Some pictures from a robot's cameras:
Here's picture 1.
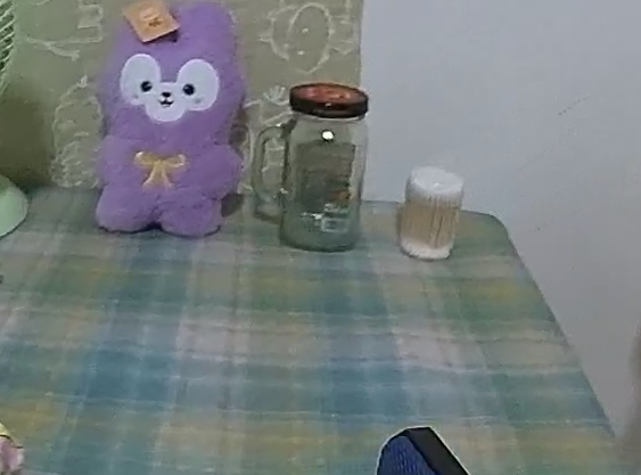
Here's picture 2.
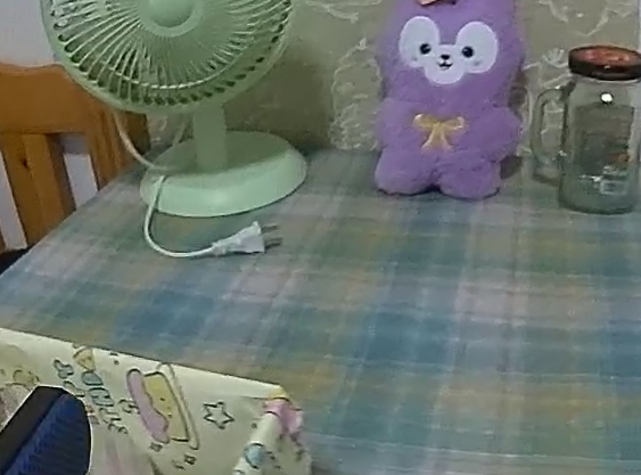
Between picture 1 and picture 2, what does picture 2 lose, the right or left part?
Right
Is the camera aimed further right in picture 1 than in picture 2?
Yes
